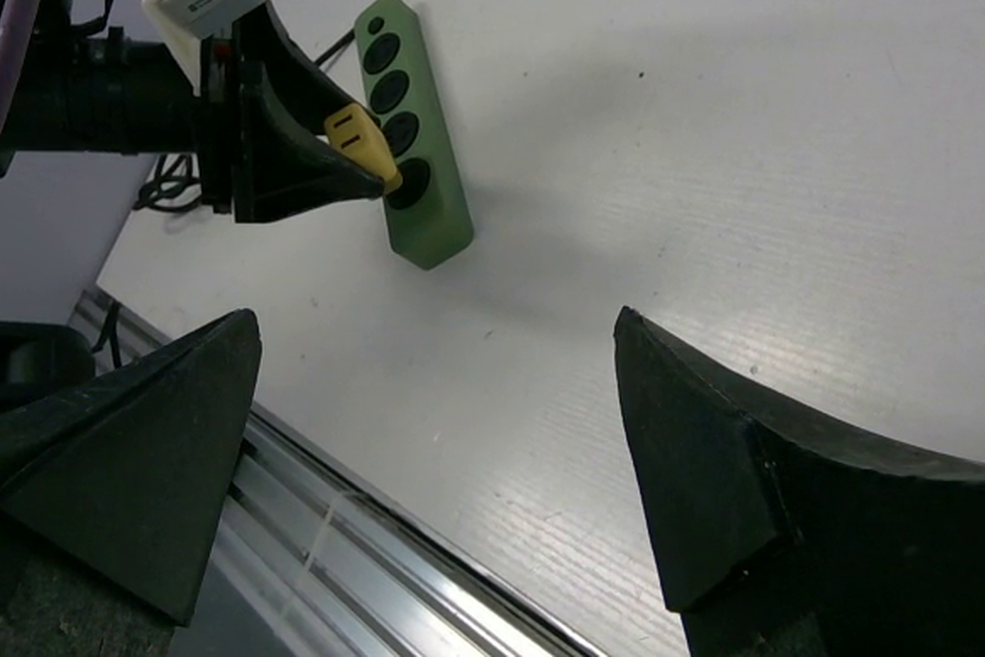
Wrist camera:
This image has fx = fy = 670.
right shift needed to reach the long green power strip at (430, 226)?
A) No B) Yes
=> A) No
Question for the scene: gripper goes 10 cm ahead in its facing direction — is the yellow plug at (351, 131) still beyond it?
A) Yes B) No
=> A) Yes
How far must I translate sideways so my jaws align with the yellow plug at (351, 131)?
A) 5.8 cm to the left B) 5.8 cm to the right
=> A) 5.8 cm to the left
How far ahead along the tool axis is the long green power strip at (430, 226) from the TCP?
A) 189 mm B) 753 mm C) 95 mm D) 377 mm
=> A) 189 mm
